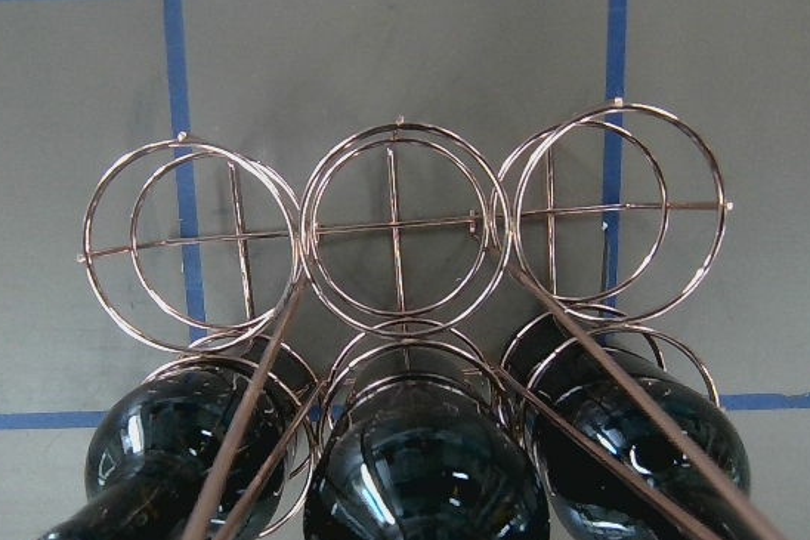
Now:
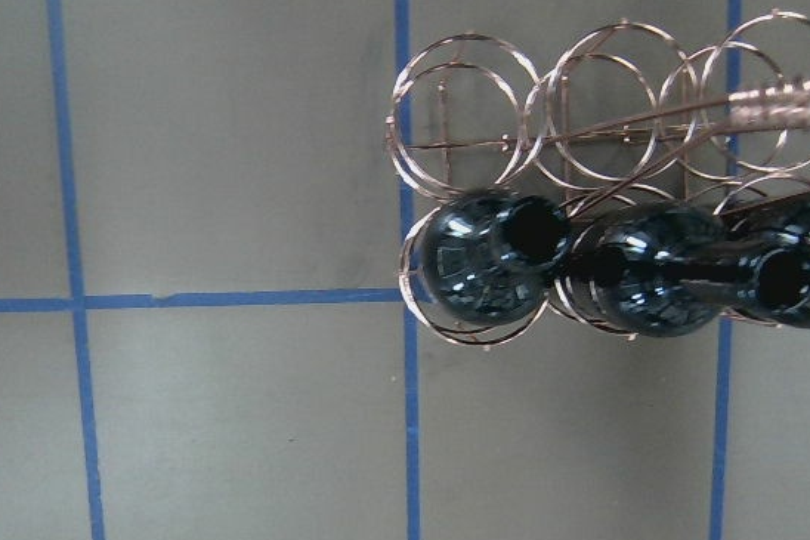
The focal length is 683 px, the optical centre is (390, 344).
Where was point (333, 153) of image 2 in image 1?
[99, 244]
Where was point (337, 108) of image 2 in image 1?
[101, 189]
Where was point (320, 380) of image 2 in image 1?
hidden
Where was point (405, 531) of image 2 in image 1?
out of view
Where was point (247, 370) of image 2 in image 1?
[12, 502]
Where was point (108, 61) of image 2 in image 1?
out of view
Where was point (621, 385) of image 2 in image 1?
hidden
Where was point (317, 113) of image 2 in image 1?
[75, 194]
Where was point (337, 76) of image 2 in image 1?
[98, 147]
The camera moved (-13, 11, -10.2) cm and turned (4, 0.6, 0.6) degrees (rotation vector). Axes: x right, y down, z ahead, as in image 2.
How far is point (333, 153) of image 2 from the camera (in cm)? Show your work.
In image 1: (99, 244)
Lens distortion: small
Corrected for the turn = (99, 244) rotated by (-4, -0.6, -0.6) degrees = (92, 295)
Disparity in x = 92 - 333 = -241 px
Pixels from centre = 92 - 390 = -298 px
Depth = (focal length * move right - pixels from centre * move ahead) / disparity = (683 * (-13) - (-298) * (-10.2)) / (-241) = (-8879 - 3039.6) / (-241) = -11918.6 / (-241) = 49.5 cm
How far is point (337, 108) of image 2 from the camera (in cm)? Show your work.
In image 1: (101, 189)
Lens distortion: small
Corrected for the turn = (101, 189) rotated by (-4, -0.6, -0.6) degrees = (95, 241)
Disparity in x = 95 - 337 = -242 px
Pixels from centre = 95 - 390 = -295 px
Depth = (focal length * move right - pixels from centre * move ahead) / disparity = (683 * (-13) - (-295) * (-10.2)) / (-242) = (-8879 - 3009) / (-242) = -11888 / (-242) = 49.1 cm
